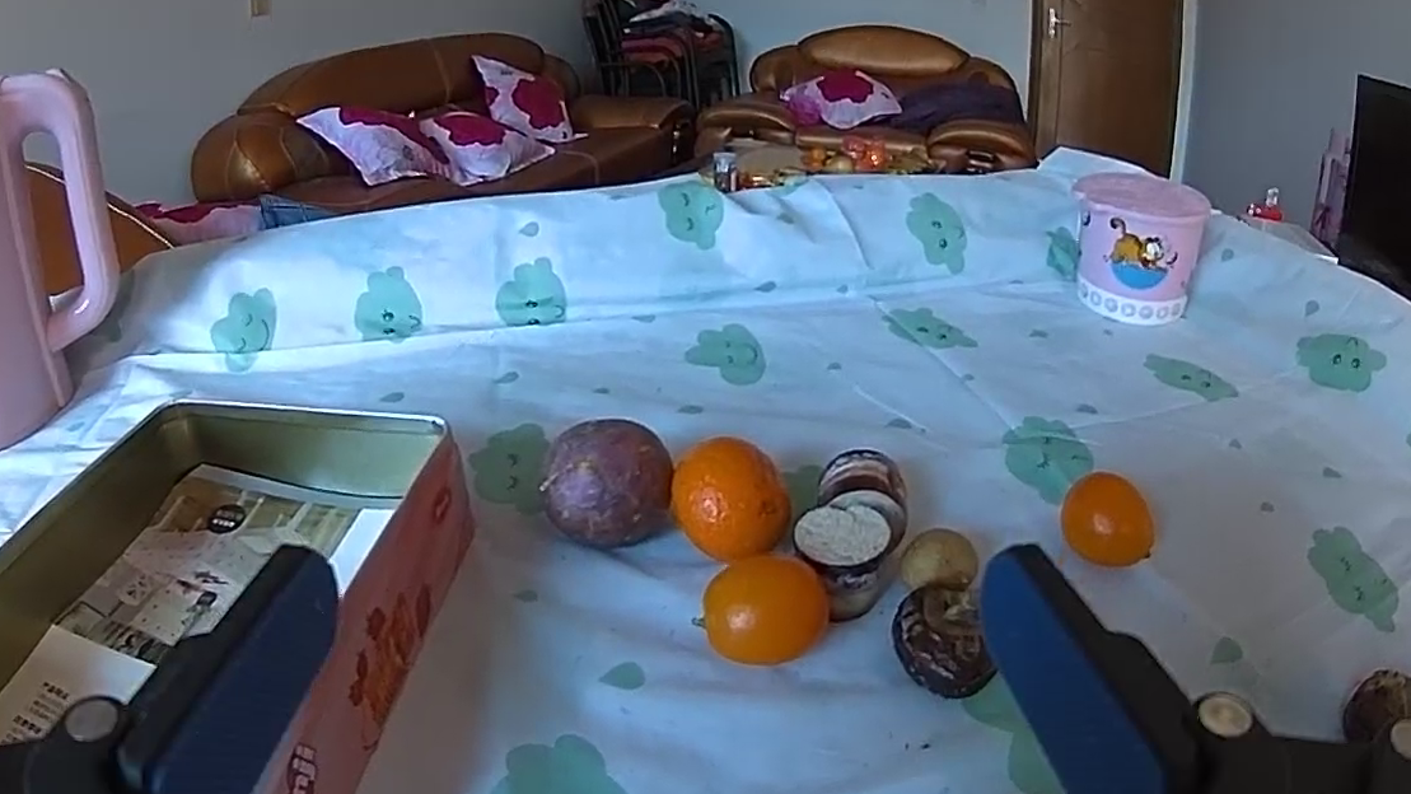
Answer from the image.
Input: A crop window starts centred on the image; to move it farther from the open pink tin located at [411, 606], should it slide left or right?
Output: Right
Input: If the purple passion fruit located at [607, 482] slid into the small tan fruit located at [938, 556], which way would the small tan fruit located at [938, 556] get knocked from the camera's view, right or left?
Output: Right
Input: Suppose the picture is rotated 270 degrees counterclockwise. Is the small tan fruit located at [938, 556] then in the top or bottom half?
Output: Bottom
